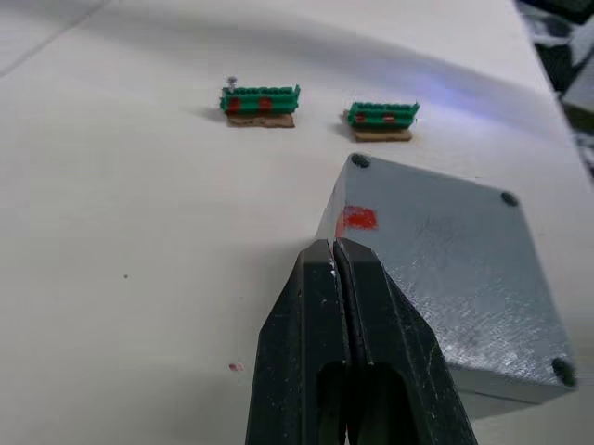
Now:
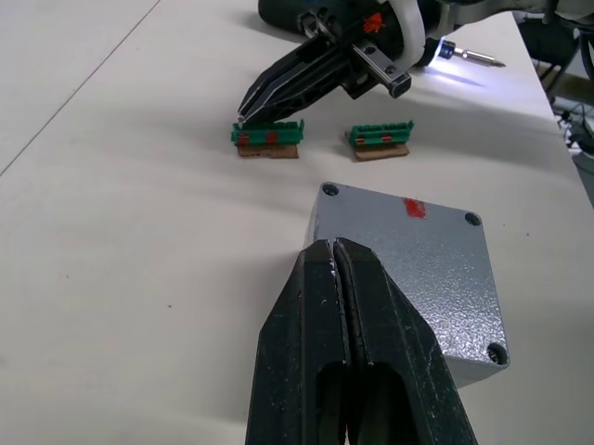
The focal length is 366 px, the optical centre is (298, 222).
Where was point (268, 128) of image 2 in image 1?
[261, 92]
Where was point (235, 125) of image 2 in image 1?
[224, 89]
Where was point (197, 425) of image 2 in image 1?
[153, 409]
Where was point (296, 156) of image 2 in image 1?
[292, 125]
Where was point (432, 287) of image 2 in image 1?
[441, 260]
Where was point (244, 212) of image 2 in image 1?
[230, 181]
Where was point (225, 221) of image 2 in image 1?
[207, 188]
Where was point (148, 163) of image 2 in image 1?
[127, 122]
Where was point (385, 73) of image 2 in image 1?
moved
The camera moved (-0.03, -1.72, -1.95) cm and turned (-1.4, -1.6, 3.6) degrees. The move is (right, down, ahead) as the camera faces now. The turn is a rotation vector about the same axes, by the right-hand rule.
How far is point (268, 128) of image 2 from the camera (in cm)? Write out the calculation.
In image 1: (261, 92)
Lens distortion: small
With the camera's turn undone = (261, 92) rotated by (1.4, 1.6, -3.6) degrees = (263, 85)
Disparity in y = 85 - 128 = -43 px
Pixels from centre = 85 - 222 = -137 px
Depth = (focal length * move down - pixels from centre * move ahead) / disparity = (366 * (-1.72) - (-137) * (-1.95)) / (-43) = (-629.52 - 267.15) / (-43) = -896.67 / (-43) = 20.9 cm
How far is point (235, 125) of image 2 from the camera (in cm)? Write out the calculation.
In image 1: (224, 89)
Lens distortion: small
With the camera's turn undone = (224, 89) rotated by (1.4, 1.6, -3.6) degrees = (225, 84)
Disparity in y = 84 - 125 = -41 px
Pixels from centre = 84 - 222 = -138 px
Depth = (focal length * move down - pixels from centre * move ahead) / disparity = (366 * (-1.72) - (-138) * (-1.95)) / (-41) = (-629.52 - 269.1) / (-41) = -898.62 / (-41) = 21.9 cm
